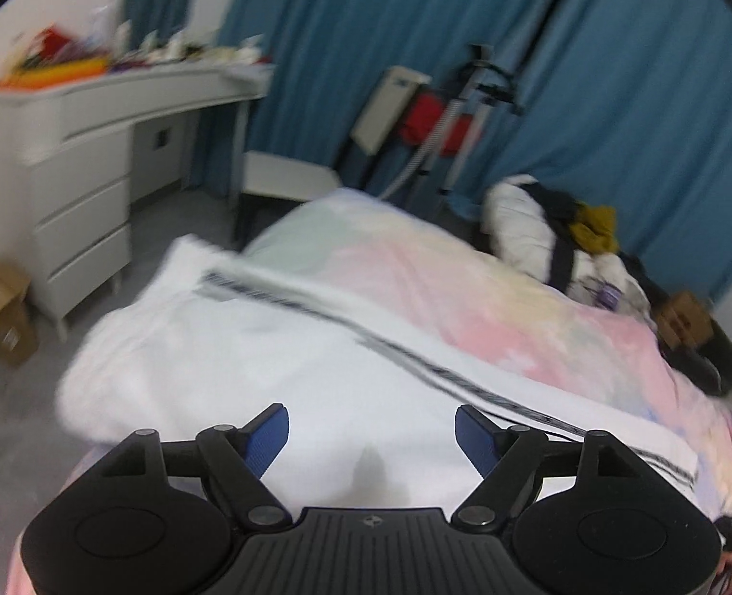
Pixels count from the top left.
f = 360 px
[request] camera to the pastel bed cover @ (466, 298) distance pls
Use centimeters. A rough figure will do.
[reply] Depth: 60 centimeters.
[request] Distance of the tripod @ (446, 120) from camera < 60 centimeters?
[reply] no
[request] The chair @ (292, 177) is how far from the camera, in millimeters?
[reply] 1368 millimeters, roughly.
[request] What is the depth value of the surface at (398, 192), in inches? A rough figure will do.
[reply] 66 inches from the camera.
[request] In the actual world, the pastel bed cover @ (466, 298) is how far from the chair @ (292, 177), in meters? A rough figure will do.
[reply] ~1.02 meters
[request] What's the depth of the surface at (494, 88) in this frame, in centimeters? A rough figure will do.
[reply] Estimated at 114 centimeters.
